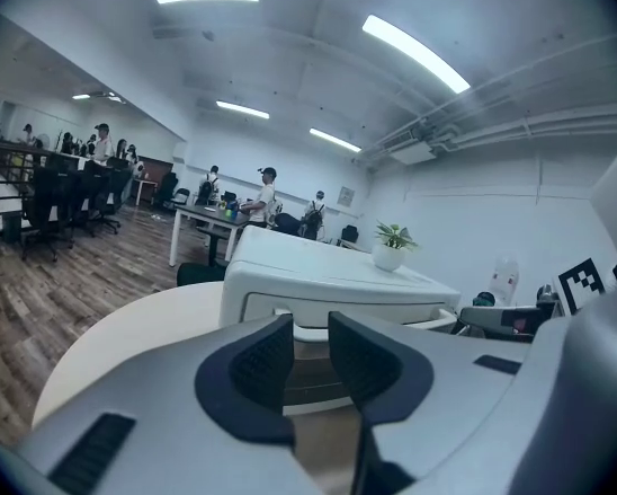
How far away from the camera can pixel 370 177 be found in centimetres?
478.9

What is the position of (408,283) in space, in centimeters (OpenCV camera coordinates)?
(15.6, 5.9, 24.5)

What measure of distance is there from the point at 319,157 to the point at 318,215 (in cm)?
189.3

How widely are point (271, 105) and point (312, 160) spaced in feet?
5.796

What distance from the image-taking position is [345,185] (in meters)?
4.706

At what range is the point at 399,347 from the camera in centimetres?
6.6

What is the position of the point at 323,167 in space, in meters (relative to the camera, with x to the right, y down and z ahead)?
(0.432, -2.227, 4.419)

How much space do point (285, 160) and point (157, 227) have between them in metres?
3.397

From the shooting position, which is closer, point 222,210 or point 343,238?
point 222,210

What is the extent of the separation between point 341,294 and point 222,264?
0.751 metres

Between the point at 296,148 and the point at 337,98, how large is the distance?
72.54 inches

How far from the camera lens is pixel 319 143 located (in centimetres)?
419.2

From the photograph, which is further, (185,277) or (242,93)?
(242,93)

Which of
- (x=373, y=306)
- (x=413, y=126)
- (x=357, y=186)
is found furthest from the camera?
(x=357, y=186)

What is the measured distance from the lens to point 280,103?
117.26 inches

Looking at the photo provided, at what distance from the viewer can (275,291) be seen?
148 millimetres

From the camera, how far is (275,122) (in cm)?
365.6

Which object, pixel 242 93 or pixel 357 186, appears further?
pixel 357 186

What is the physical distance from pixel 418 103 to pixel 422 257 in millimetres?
2606

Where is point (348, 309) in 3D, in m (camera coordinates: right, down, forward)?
(0.044, 0.069, 0.181)

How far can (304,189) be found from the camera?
4.477 metres

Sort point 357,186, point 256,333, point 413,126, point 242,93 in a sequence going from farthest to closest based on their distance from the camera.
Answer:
point 357,186 > point 242,93 > point 413,126 > point 256,333

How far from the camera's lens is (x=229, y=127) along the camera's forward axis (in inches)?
141.64
